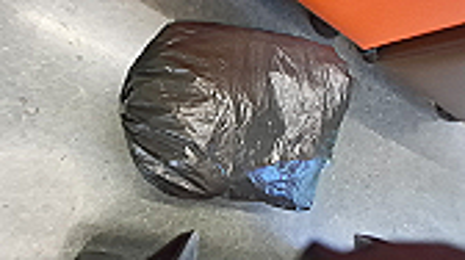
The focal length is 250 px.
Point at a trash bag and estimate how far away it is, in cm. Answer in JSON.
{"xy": [233, 95], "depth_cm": 32.5}
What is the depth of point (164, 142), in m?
0.310
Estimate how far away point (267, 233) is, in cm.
58.6
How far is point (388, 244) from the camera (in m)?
0.151
